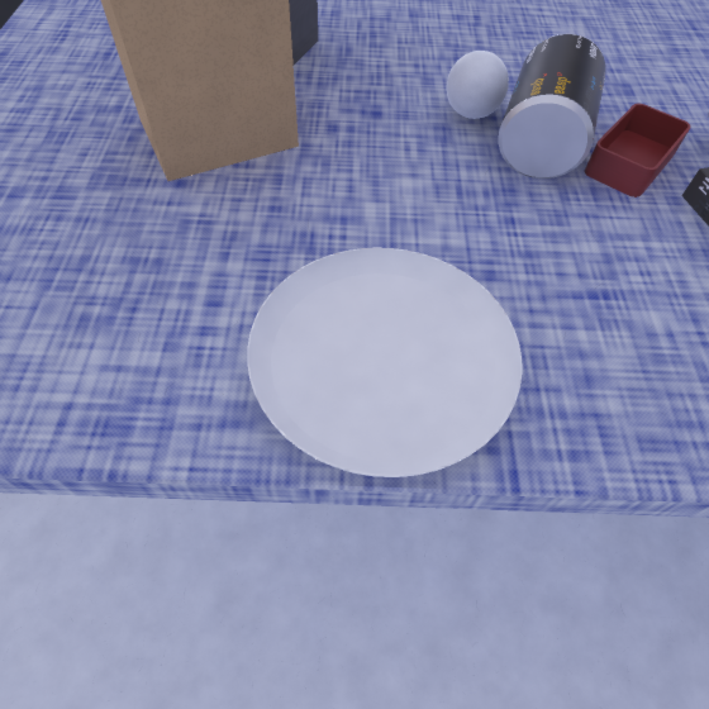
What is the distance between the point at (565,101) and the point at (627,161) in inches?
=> About 3 inches.
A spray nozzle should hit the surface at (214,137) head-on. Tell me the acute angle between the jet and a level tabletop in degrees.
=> About 0 deg.
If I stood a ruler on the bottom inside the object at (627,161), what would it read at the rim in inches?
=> About 1 inch.
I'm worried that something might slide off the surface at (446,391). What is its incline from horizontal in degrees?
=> About 0 deg.
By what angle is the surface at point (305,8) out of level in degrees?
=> About 90 deg.
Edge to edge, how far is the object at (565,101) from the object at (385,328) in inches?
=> About 5 inches.
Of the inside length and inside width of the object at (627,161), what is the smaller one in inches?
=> About 2 inches.
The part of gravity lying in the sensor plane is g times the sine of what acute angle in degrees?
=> About 34 deg.
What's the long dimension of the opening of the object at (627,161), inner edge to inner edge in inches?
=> About 3 inches.
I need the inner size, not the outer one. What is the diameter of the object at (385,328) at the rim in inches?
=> About 7 inches.
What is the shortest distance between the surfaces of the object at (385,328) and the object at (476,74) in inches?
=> About 7 inches.
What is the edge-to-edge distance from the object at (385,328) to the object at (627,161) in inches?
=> About 7 inches.
